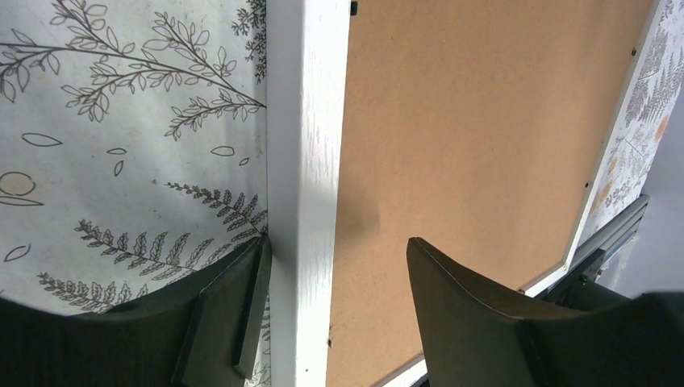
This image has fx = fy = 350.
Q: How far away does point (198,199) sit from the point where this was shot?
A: 12.9 centimeters
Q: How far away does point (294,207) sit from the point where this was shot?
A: 13.0 centimeters
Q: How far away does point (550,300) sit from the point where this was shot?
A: 44.8 centimeters
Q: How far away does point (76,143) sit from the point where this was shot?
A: 10.1 centimeters
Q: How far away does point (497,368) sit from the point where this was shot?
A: 6.4 centimeters
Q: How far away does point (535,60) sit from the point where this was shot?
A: 20.3 centimeters
